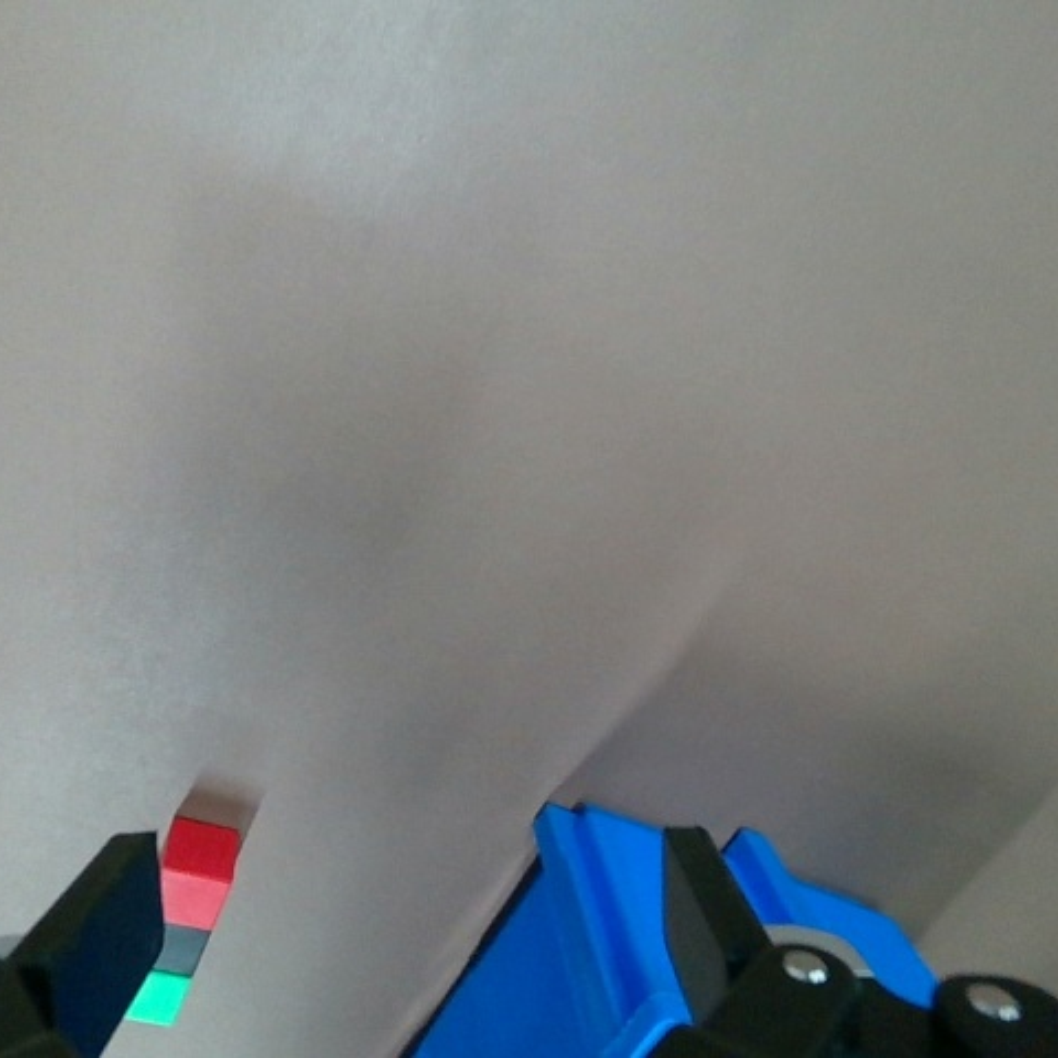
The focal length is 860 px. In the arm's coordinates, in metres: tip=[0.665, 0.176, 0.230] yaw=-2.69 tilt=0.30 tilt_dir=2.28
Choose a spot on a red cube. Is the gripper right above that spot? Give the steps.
Red cube: at (201, 860)
Spot straight below the gripper: (395, 459)
Offset right in the image ~ -0.104 m
Offset up in the image ~ -0.194 m
Image right, in the arm's axes = (cos(yaw), sin(yaw)) = (cos(-2.69), sin(-2.69)) = (-0.900, -0.436)
Image up, in the arm's axes = (-sin(yaw), cos(yaw)) = (0.436, -0.900)
Move = offset right * image right + offset up * image up = -0.104 * (-0.900, -0.436) + (-0.194) * (0.436, -0.900) = (0.009, 0.220) m
New position = tip + move = (0.665, 0.176) + (0.009, 0.220) = (0.674, 0.396) m
Length of the move = sqrt(0.009**2 + 0.220**2) = 0.220 m
Lined up (within 0.02 m)? 0.220 >= 0.02, so no
